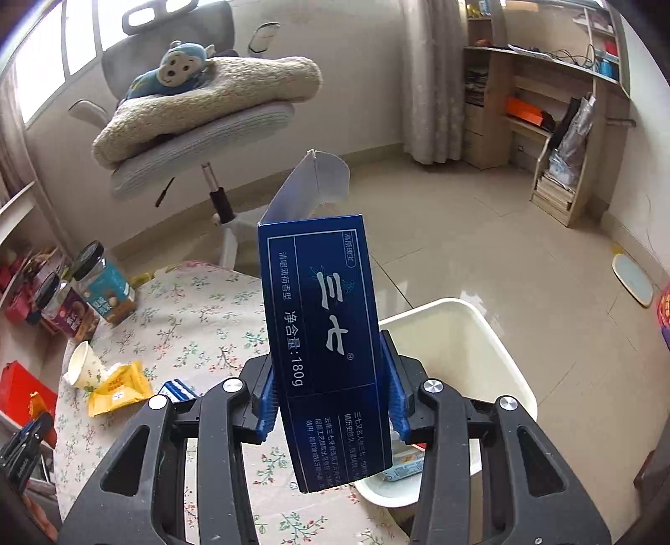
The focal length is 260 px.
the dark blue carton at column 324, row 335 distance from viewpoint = 3 inches
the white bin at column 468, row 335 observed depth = 13 inches
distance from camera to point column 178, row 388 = 11 inches
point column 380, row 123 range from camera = 49 inches
